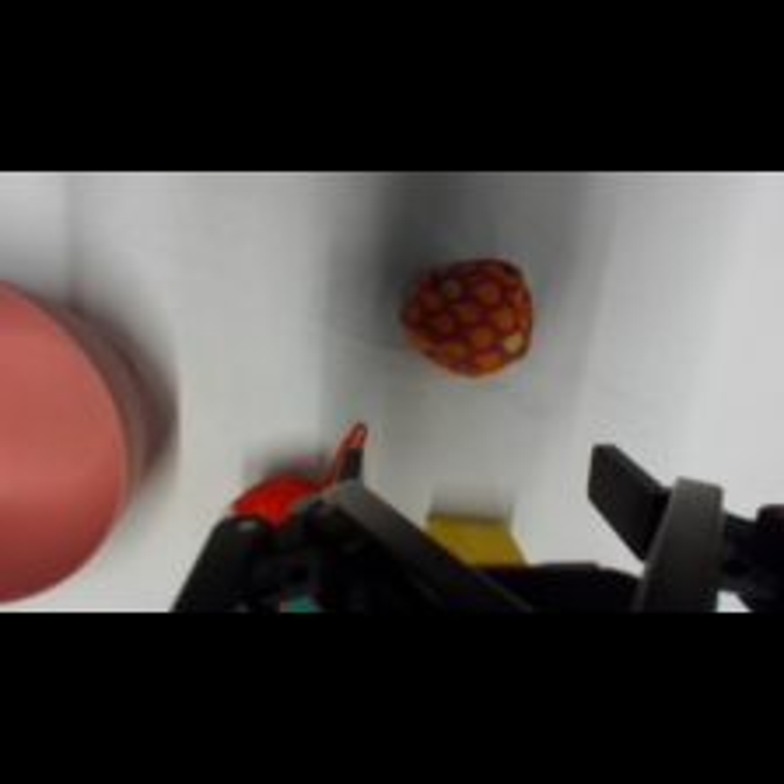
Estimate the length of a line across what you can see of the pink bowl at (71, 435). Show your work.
True size ≈ 13.7 cm
Edge pixels: (71, 313), (71, 572)
Size in the image = 572 - 313 = 259 px
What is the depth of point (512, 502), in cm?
28.5
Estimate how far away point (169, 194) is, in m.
0.235
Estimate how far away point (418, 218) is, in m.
0.244
